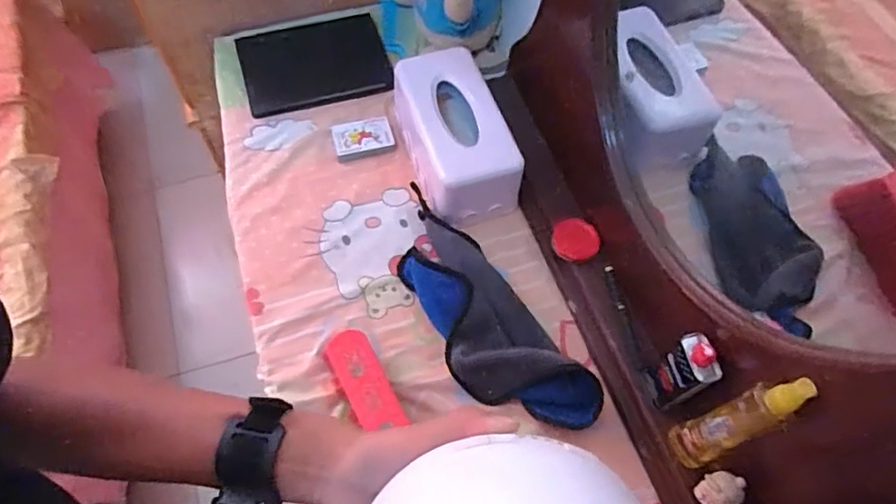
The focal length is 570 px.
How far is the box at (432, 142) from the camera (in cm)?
83.6
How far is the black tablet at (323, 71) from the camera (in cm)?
96.7
